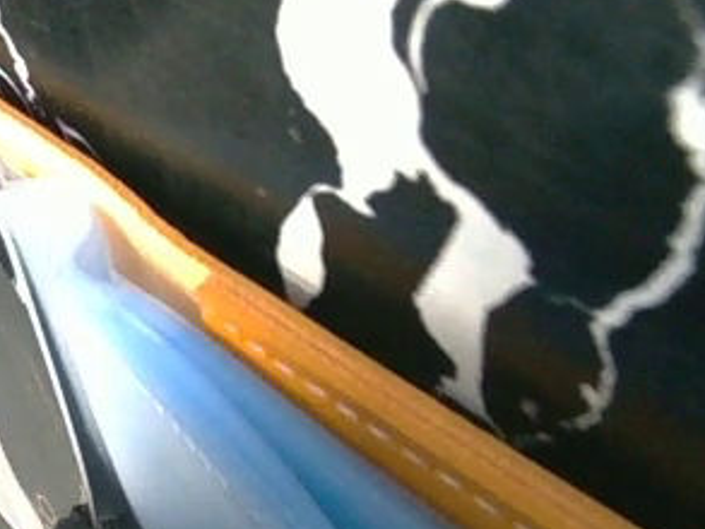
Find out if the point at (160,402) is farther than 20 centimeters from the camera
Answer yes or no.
No.

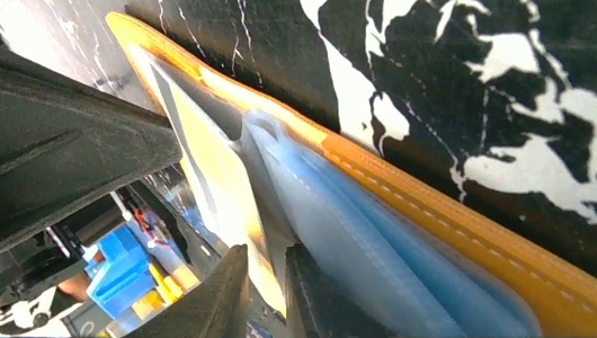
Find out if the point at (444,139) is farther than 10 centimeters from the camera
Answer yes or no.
No.

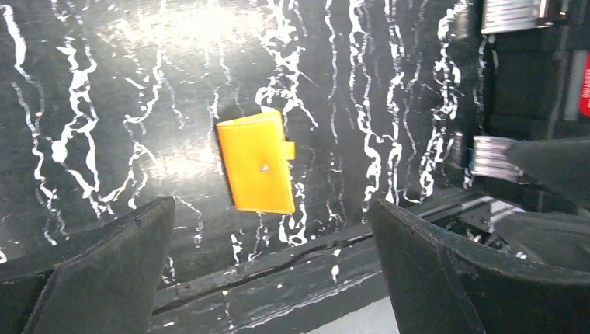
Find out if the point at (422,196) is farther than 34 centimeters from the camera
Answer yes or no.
Yes.

